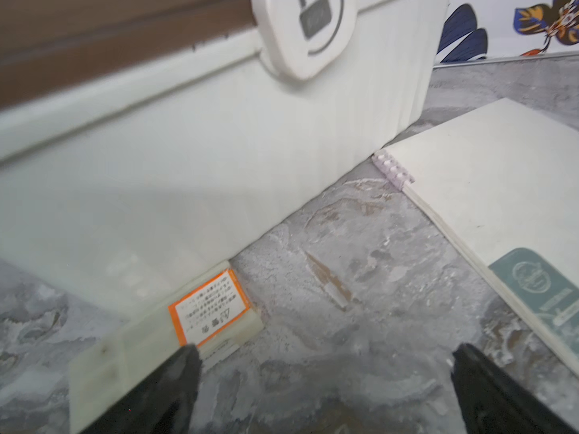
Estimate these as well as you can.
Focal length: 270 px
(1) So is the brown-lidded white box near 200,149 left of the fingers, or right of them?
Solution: Left.
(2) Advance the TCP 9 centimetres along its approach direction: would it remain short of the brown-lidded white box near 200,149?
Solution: No.
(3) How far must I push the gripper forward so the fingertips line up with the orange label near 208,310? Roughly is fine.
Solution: Around 5 centimetres.
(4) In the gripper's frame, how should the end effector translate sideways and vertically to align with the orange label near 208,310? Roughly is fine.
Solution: 7 centimetres to the left, then 3 centimetres down.
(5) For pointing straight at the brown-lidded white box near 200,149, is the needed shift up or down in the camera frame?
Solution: Up.
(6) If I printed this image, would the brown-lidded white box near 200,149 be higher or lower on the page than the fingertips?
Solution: Higher.
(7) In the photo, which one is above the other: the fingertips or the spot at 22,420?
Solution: The fingertips.
